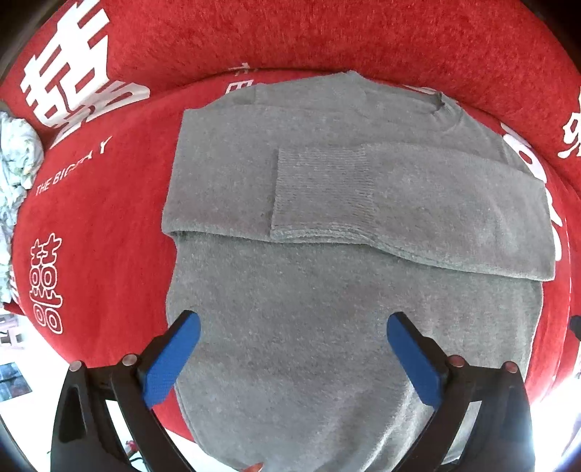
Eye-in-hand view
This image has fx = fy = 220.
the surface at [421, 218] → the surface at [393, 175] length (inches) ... 1.7
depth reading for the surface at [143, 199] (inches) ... 7.9
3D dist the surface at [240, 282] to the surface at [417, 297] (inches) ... 5.5
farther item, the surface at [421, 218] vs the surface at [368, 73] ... surface at [368, 73]
